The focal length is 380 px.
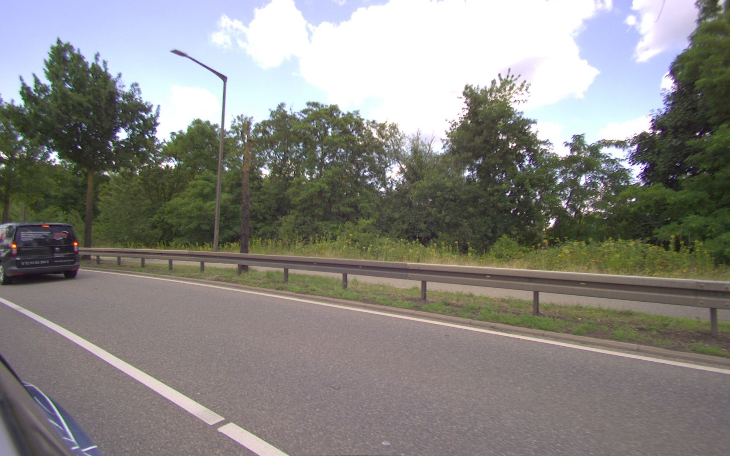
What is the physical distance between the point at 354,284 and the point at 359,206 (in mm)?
17636

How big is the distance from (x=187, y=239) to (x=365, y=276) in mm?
25209

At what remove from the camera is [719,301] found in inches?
168

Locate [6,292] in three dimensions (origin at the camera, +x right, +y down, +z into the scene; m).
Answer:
(-9.22, 1.67, 9.90)

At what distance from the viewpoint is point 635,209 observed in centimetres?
1513

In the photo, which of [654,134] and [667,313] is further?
[654,134]

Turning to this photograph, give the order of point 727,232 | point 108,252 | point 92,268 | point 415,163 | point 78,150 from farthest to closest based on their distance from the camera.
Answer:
point 415,163 → point 78,150 → point 108,252 → point 727,232 → point 92,268

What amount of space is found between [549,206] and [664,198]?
4208 mm

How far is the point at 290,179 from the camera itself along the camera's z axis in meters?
30.9

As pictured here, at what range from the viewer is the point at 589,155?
19187mm

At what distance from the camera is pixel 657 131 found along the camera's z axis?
55.9ft

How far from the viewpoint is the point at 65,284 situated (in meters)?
11.2

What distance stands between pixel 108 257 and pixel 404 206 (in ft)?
61.7

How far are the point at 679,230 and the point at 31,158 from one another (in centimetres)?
3548

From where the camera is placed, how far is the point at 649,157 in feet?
55.6

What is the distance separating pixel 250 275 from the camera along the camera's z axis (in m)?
11.7

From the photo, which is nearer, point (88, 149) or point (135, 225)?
point (88, 149)

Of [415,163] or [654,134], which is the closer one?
[654,134]

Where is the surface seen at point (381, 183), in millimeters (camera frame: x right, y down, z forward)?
(1874, -3511, 31803)

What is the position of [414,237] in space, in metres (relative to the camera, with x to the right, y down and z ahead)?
(3.80, 0.71, 26.32)

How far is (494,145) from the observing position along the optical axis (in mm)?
19854

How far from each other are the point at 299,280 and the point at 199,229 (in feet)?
64.7

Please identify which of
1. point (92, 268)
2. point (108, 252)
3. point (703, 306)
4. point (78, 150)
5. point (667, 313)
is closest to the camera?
point (703, 306)
